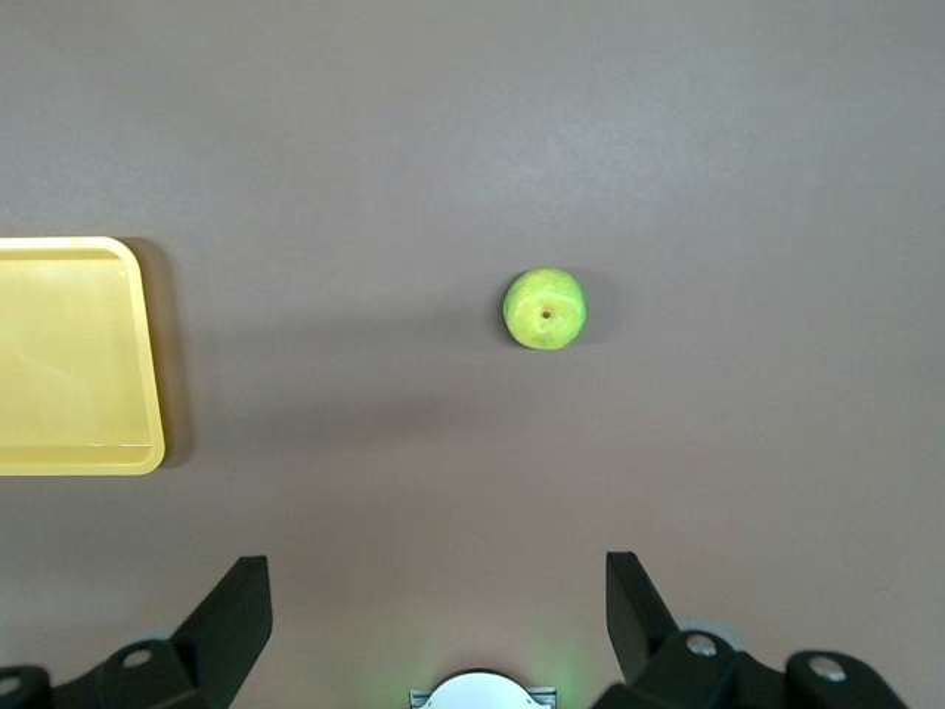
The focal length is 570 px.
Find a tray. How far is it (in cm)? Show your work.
Location: (80, 414)
Endpoints: (81, 238), (81, 473)
Size in pixels = 473 - 238 = 235 px
Physical size ≈ 26.4 cm
Distance = focal length · physical size / size in pixels = 570 · 26.4 / 235 = 64.0 cm
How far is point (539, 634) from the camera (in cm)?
70.3
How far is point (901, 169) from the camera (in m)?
0.566
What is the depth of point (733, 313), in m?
0.605
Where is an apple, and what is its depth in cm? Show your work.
Location: (542, 309)
Endpoints: (504, 308), (585, 308)
Size in pixels = 585 - 504 = 81 px
Physical size ≈ 7.8 cm
Distance = focal length · physical size / size in pixels = 570 · 7.8 / 81 = 54.9 cm
